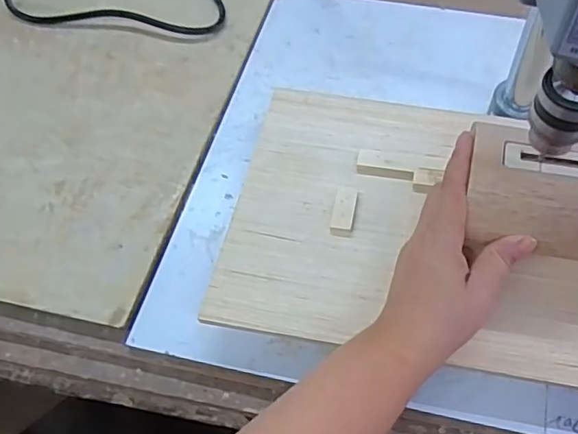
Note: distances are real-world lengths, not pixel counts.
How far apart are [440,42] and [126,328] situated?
383 mm

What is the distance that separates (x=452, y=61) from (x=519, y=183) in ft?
0.795

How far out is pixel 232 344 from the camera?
399mm

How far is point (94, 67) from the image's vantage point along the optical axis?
54.4 centimetres

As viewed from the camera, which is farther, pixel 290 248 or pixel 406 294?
pixel 290 248

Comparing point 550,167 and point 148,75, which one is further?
point 148,75

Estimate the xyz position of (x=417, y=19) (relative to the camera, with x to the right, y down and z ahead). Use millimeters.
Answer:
(133, -198, 545)

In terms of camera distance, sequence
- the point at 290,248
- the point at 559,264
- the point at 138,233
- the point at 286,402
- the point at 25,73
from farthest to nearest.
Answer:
the point at 25,73 > the point at 138,233 > the point at 290,248 > the point at 559,264 > the point at 286,402

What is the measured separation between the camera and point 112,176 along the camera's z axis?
479 millimetres

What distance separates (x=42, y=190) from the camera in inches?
18.72

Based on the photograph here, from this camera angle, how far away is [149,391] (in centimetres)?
41.4

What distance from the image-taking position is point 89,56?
0.550m

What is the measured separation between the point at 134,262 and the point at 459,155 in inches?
10.08

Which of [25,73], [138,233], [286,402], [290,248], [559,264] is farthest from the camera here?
[25,73]

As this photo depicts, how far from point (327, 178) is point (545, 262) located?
6.73 inches

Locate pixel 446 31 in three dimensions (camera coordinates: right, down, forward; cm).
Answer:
(15.8, -18.2, 52.8)

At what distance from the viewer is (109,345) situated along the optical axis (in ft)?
1.372

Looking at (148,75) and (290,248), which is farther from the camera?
(148,75)

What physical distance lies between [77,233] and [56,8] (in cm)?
26.7

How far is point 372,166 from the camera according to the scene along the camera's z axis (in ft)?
1.364

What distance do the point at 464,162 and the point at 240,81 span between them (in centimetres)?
26.8

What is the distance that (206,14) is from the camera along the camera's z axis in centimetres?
56.1

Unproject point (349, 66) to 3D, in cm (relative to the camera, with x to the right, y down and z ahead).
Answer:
(6.1, -14.3, 52.2)
